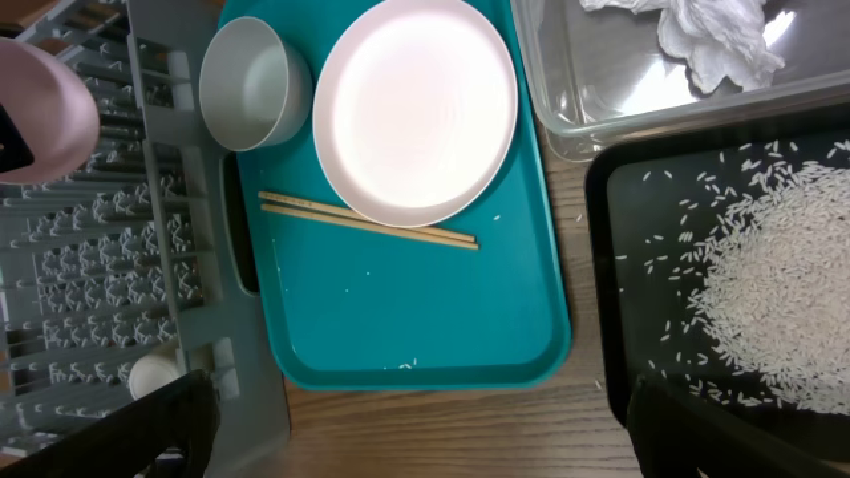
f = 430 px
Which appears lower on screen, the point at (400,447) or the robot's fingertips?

the point at (400,447)

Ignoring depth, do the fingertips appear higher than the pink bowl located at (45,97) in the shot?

no

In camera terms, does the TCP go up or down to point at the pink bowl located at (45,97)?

up

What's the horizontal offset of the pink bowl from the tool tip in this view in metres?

left: 0.268 m

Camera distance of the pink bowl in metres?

about 0.303 m

